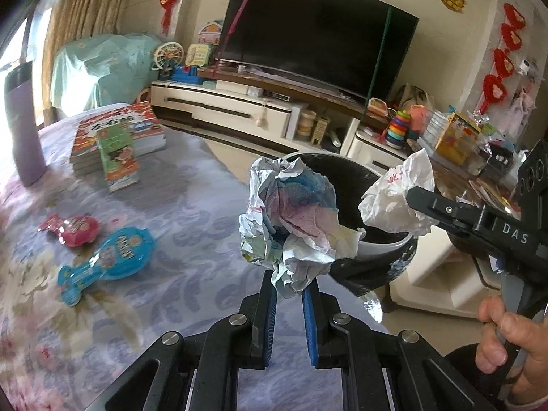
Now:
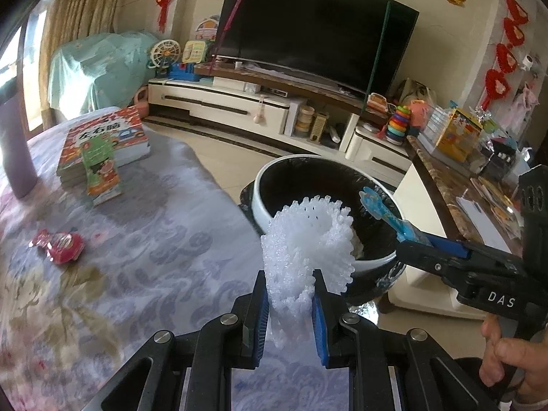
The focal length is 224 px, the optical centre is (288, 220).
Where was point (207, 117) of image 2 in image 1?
[209, 120]
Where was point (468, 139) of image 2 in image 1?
[466, 142]
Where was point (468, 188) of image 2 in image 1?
[466, 190]
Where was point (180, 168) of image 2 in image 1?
[198, 159]
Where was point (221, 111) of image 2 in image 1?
[224, 115]
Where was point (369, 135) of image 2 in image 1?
[369, 139]
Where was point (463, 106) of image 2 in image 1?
[461, 111]
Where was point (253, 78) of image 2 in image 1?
[256, 82]
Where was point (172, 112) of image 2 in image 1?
[175, 115]
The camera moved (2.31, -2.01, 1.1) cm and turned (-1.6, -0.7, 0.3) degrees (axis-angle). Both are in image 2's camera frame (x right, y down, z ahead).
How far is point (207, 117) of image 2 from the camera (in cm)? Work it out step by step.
Same point in image 1: (209, 120)
Lens distortion: too large to triangulate
Depth: about 127.7 cm
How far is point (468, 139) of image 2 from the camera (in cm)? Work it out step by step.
Same point in image 1: (466, 142)
Lens distortion: too large to triangulate
Depth: about 63.2 cm
